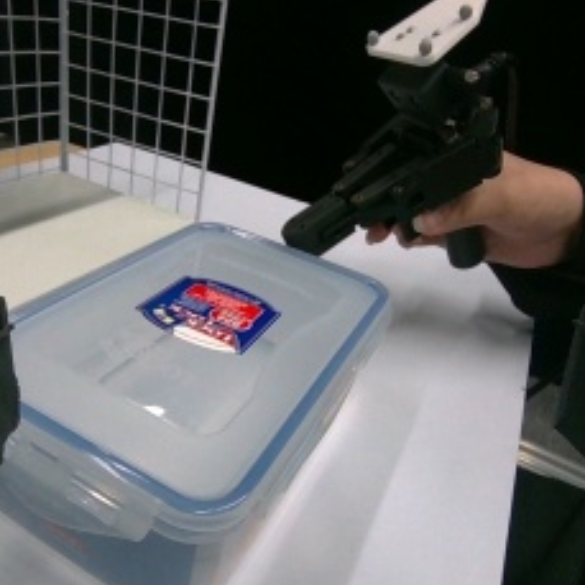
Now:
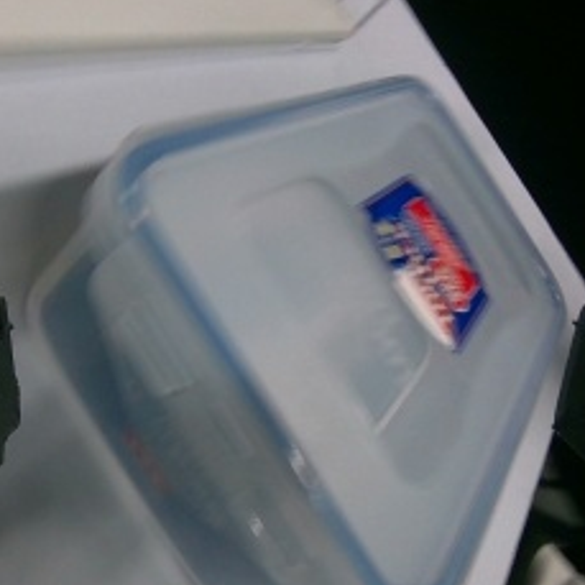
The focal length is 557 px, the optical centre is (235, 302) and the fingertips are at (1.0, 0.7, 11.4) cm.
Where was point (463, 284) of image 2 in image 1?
[247, 314]
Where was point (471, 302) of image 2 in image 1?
[256, 321]
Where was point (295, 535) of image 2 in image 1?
[113, 498]
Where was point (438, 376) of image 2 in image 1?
[223, 371]
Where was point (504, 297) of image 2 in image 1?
[299, 308]
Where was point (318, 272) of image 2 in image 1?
[102, 351]
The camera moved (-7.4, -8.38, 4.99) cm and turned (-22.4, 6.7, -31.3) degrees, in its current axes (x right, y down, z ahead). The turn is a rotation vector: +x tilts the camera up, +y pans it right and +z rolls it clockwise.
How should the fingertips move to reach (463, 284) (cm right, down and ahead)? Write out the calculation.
Same point in image 1: (247, 314)
Lens distortion: small
Corrected for the turn = (247, 314) rotated by (22.4, -6.7, 31.3) degrees = (236, 84)
Parallax in x = 236 − 463 = -227 px
Pixels from centre = 236 − 235 = 1 px
Depth = (focal length × move right − pixels from centre × move ahead) ÷ parallax = (557 × (-7.4) − 1 × 4.99) ÷ (-227) = (-4121.8 − 4.99) ÷ (-227) = -4126.79 ÷ (-227) = 18.2 cm
Right of the camera = (x − centre x) × depth ÷ focal length = (463 − 235) × 18.2 ÷ 557 = 7.4 cm
Down from the camera = (y − centre y) × depth ÷ focal length = (284 − 302) × 18.2 ÷ 557 = -0.6 cm
Offset = (right, down, depth) − fingertips = (7.4, -0.6, 18.2) − (1.0, 0.7, 11.4) = (6.4, -1.3, 6.8) cm
Is that point where the fingertips would close? no
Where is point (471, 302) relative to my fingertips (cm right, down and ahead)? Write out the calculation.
Same point in image 1: (256, 321)
Lens distortion: small
Corrected for the turn = (256, 321) rotated by (22.4, -6.7, 31.3) degrees = (240, 96)
Parallax in x = 240 − 471 = -231 px
Pixels from centre = 240 − 235 = 5 px
Depth = (focal length × move right − pixels from centre × move ahead) ÷ parallax = (557 × (-7.4) − 5 × 4.99) ÷ (-231) = (-4121.8 − 24.95) ÷ (-231) = -4146.75 ÷ (-231) = 18.0 cm
Right of the camera = (x − centre x) × depth ÷ focal length = (471 − 235) × 18.0 ÷ 557 = 7.6 cm
Down from the camera = (y − centre y) × depth ÷ focal length = (302 − 302) × 18.0 ÷ 557 = 0.0 cm
Offset = (right, down, depth) − fingertips = (7.6, 0.0, 18.0) − (1.0, 0.7, 11.4) = (6.6, -0.7, 6.6) cm
Is that point where the fingertips would close? no
